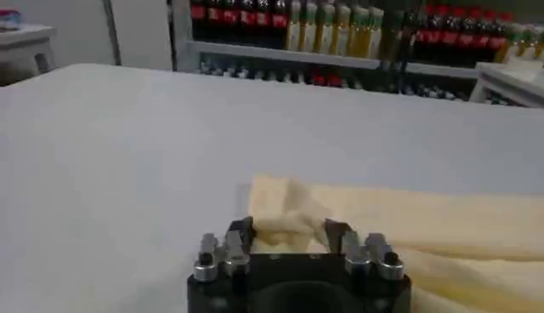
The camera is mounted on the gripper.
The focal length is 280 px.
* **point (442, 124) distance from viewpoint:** 0.478 metres
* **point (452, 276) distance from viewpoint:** 0.195 metres
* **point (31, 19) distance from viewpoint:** 1.830 metres
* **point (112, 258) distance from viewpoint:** 0.195 metres
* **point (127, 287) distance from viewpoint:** 0.178 metres
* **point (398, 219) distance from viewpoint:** 0.256 metres
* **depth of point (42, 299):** 0.166 metres
